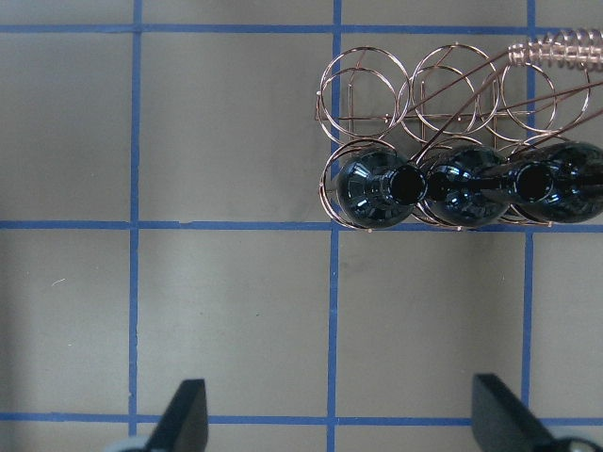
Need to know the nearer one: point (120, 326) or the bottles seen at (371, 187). The bottles seen at (371, 187).
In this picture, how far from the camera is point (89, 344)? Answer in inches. Approximately 21.1 in.
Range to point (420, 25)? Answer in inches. Approximately 20.7 in.
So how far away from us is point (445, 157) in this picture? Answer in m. Approximately 0.381 m.
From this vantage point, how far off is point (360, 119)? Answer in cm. Approximately 52.5 cm.
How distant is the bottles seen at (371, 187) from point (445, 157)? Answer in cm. Approximately 8.4 cm.
